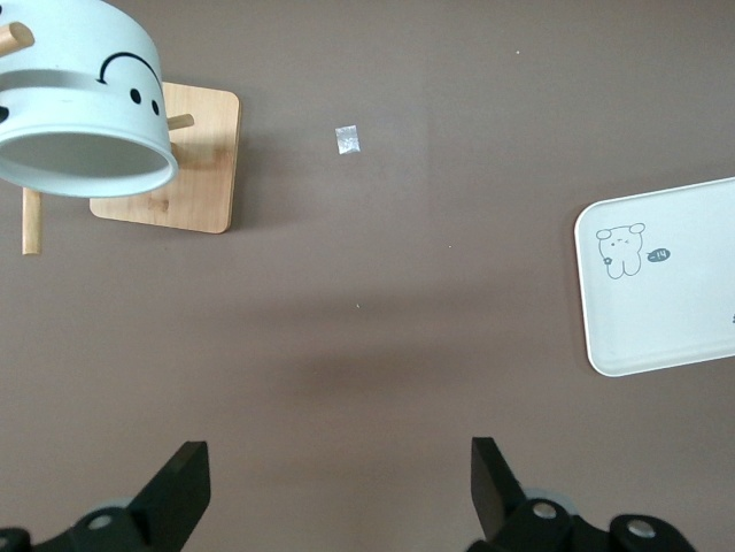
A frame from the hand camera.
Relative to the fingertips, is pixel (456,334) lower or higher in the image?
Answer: Higher.
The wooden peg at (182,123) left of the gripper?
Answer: Yep.
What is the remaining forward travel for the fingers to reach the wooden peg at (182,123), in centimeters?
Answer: About 21.7 centimeters.
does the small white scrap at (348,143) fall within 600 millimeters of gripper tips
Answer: Yep.
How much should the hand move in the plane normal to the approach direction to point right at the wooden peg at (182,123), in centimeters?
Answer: Left by 14.6 centimeters and up by 17.4 centimeters.
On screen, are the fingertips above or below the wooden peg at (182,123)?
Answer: Below.
